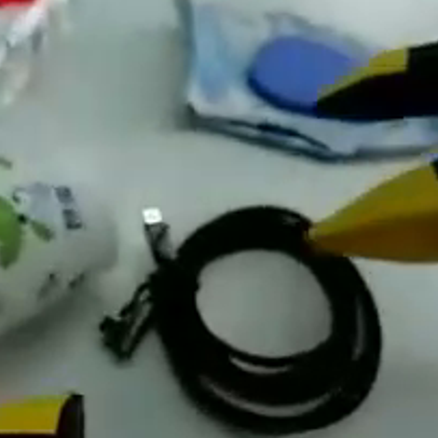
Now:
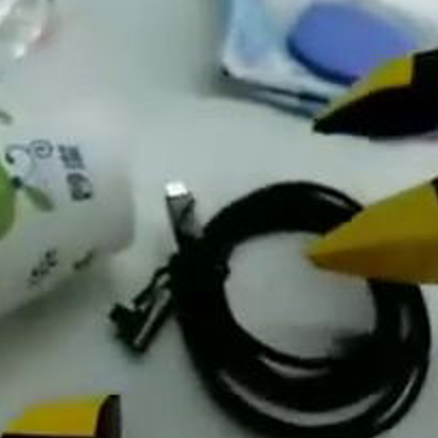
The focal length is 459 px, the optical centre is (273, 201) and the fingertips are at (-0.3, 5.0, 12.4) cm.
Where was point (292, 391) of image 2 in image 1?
[260, 387]
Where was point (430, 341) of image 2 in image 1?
[381, 336]
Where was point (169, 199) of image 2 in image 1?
[146, 225]
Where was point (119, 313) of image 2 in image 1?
[107, 324]
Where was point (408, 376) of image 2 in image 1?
[365, 368]
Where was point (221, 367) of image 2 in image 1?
[197, 367]
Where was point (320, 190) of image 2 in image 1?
[280, 213]
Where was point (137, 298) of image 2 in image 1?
[122, 311]
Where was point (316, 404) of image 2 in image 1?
[282, 398]
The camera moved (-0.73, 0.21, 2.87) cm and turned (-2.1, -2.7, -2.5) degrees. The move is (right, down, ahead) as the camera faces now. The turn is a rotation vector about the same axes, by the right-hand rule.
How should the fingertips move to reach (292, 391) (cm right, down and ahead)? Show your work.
In image 1: (260, 387)
Lens distortion: noticeable, but triangulation still works here
With the camera's turn undone = (260, 387) rotated by (2.1, 2.7, 2.5) degrees = (274, 367)
Disparity in y = 367 - 391 = -24 px
Pixels from centre = 367 - 201 = 166 px
Depth = (focal length * move down - pixels from centre * move ahead) / disparity = (459 * 0.21 - 166 * 2.87) / (-24) = (96.39 - 476.42) / (-24) = -380.03 / (-24) = 15.8 cm
Right of the camera: about 0.7 cm
Down from the camera: about 6.9 cm
Offset = (right, down, depth) - fingertips = (0.7, 6.9, 15.8) - (-0.3, 5.0, 12.4) = (1.0, 1.9, 3.4) cm
Is that point where the fingertips would close? no
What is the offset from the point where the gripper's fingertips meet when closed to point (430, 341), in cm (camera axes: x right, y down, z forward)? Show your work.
In image 1: (381, 336)
Lens distortion: too large to triangulate
Depth: about 18.4 cm
Right of the camera: about 6.8 cm
Down from the camera: about 6.1 cm
Offset = (right, down, depth) - fingertips = (6.8, 6.1, 18.4) - (-0.3, 5.0, 12.4) = (7.1, 1.1, 6.0) cm
Is that point where the fingertips would close? no
